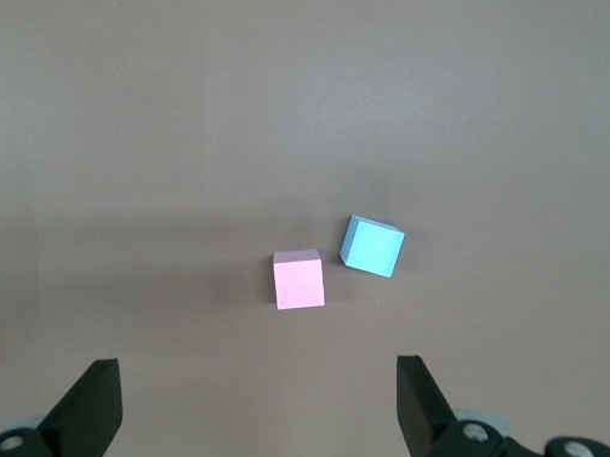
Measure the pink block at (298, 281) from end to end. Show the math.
Physical size ≈ 7.2 cm
Opposite edges: (296, 252), (301, 308)
Size in pixels = √((301 - 296)² + (308 - 252)²) = 56 px
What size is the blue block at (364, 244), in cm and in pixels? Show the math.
Physical size ≈ 7.0 cm
Opposite edges: (345, 238), (398, 255)
Size in pixels = √((398 - 345)² + (255 - 238)²) = 56 px
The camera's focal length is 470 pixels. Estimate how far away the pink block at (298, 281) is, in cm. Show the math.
Depth = focal length · physical size / size in pixels = 470 · 7.2 / 56 = 60.4 cm
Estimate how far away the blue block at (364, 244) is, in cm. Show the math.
Depth = focal length · physical size / size in pixels = 470 · 7.0 / 56 = 58.8 cm
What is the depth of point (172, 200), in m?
0.64
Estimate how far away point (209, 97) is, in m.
0.63
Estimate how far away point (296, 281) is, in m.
0.59
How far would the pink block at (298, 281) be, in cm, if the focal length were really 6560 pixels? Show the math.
Depth = focal length · physical size / size in pixels = 6560 · 7.2 / 56 = 843.4 cm
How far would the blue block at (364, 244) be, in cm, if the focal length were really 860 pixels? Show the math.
Depth = focal length · physical size / size in pixels = 860 · 7.0 / 56 = 107.5 cm
